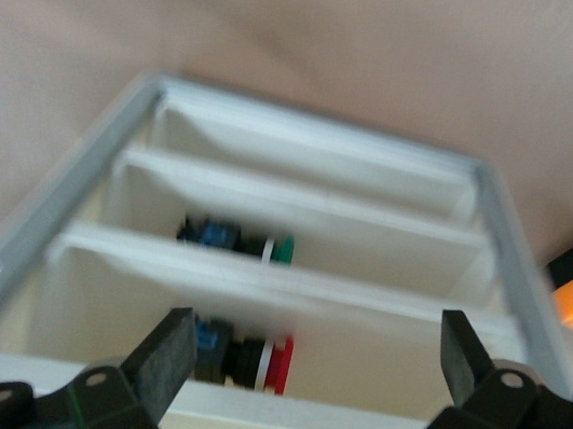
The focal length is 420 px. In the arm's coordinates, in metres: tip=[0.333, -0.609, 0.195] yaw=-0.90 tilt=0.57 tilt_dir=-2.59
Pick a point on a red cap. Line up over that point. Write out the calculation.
Red cap: pixel (280, 367)
Going straight down, the gripper lands at: (348, 97)
Offset right in the image ≈ -0.030 m
Offset up in the image ≈ -0.088 m
Image right, in the arm's axes = (cos(yaw), sin(yaw)) = (cos(-0.90), sin(-0.90)) = (0.622, -0.783)
Image up, in the arm's axes = (-sin(yaw), cos(yaw)) = (0.783, 0.622)
Move = offset right × image right + offset up × image up = -0.030 × (0.622, -0.783) + (-0.088) × (0.783, 0.622) = (-0.088, -0.031) m
New position = tip + move = (0.333, -0.609) + (-0.088, -0.031) = (0.245, -0.640) m
Length of the move = √((-0.088)² + (-0.031)²) = 0.093 m
Already lined up (within 0.02 m)? 0.093 ≥ 0.02, so no
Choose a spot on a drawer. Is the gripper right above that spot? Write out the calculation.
Drawer: pixel (319, 143)
Going straight down, the gripper lands at: (348, 97)
Offset right in the image ≈ -0.022 m
Offset up in the image ≈ -0.029 m
Image right, in the arm's axes = (cos(yaw), sin(yaw)) = (cos(-0.90), sin(-0.90)) = (0.622, -0.783)
Image up, in the arm's axes = (-sin(yaw), cos(yaw)) = (0.783, 0.622)
Move = offset right × image right + offset up × image up = -0.022 × (0.622, -0.783) + (-0.029) × (0.783, 0.622) = (-0.036, -0.001) m
New position = tip + move = (0.333, -0.609) + (-0.036, -0.001) = (0.297, -0.610) m
Length of the move = √((-0.036)² + (-0.001)²) = 0.036 m
Lined up (within 0.02 m)? 0.036 ≥ 0.02, so no
